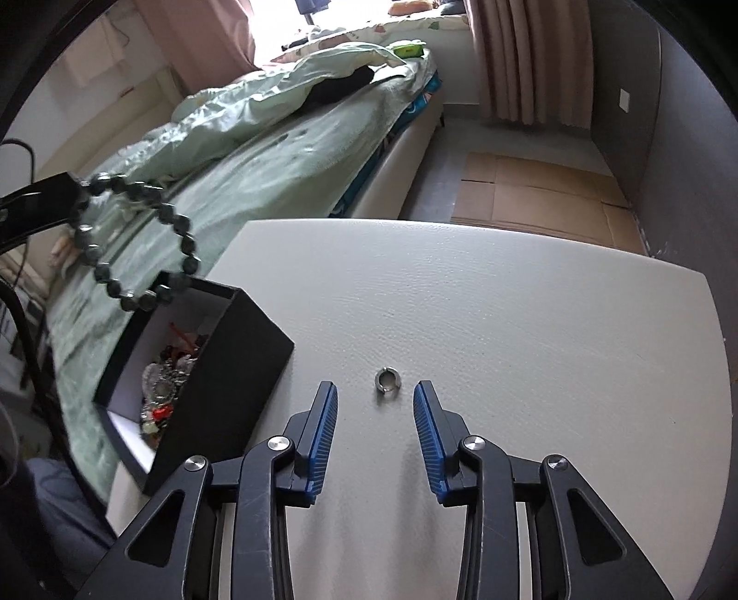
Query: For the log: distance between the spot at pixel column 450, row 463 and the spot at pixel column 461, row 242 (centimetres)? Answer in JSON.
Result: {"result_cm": 14.4}
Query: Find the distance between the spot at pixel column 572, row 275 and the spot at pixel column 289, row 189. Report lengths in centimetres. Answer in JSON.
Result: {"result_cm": 32.8}
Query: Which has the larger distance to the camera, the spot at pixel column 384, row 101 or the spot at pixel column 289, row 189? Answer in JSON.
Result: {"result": "spot at pixel column 384, row 101"}
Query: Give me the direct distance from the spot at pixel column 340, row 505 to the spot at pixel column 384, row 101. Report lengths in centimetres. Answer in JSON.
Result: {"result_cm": 74.1}
